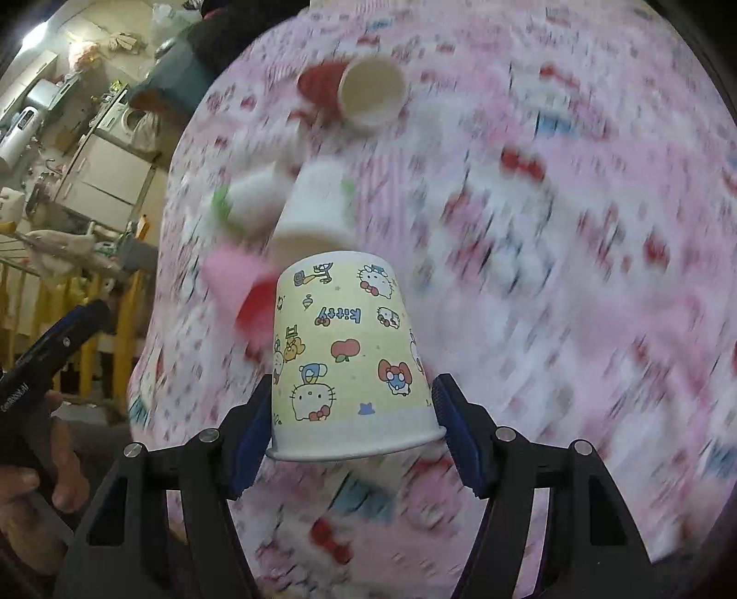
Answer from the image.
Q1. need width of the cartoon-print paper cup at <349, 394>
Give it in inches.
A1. about 2.0 in

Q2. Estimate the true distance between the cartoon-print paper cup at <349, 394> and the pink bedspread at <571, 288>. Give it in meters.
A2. about 0.182 m

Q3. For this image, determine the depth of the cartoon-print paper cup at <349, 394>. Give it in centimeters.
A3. about 7.9 cm

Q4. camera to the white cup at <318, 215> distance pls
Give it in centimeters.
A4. about 18.6 cm

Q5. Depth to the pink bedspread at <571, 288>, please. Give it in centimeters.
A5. about 16.2 cm

